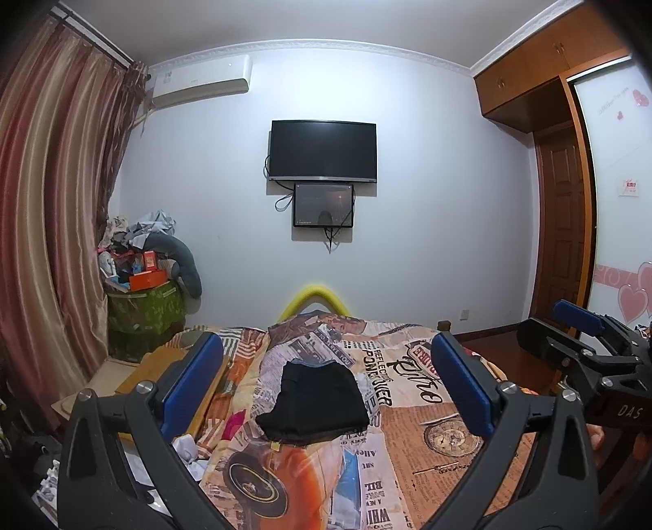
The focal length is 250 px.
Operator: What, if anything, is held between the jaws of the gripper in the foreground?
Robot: Nothing
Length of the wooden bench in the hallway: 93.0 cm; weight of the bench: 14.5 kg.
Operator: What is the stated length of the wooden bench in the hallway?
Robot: 93.0 cm
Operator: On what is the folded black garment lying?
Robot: On the bed
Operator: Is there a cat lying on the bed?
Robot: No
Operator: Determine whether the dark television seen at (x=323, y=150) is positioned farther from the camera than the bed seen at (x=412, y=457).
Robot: Yes
